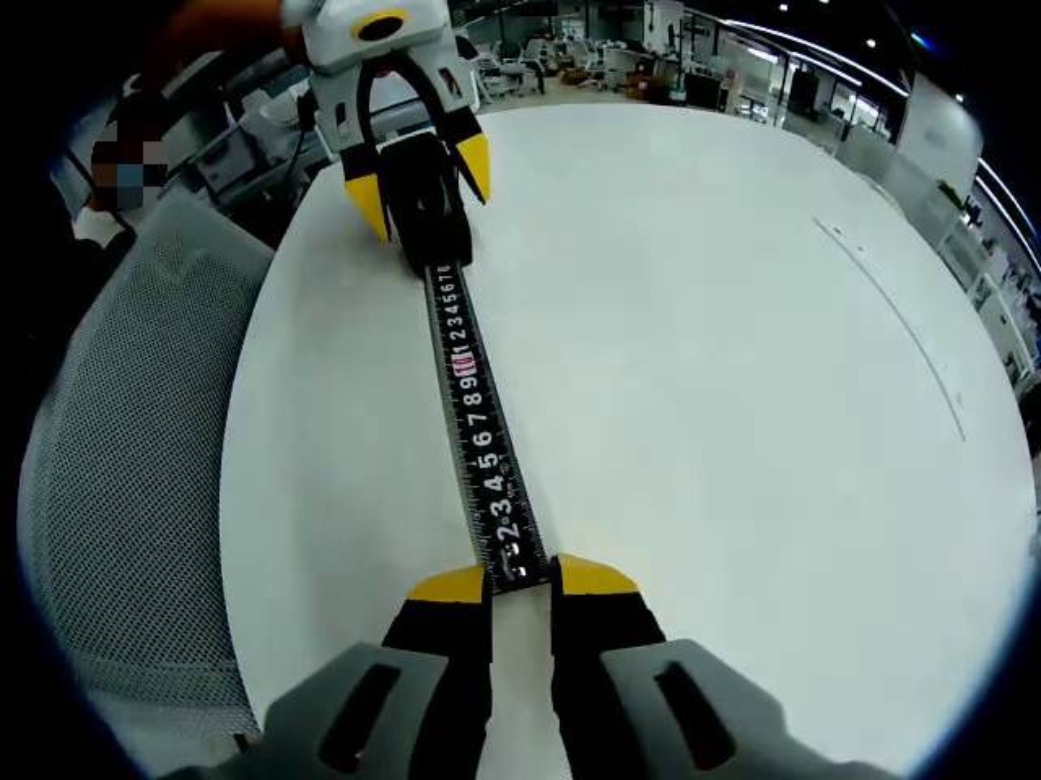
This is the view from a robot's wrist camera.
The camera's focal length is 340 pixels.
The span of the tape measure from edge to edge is 2.5 centimetres.
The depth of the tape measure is 12.3 centimetres.
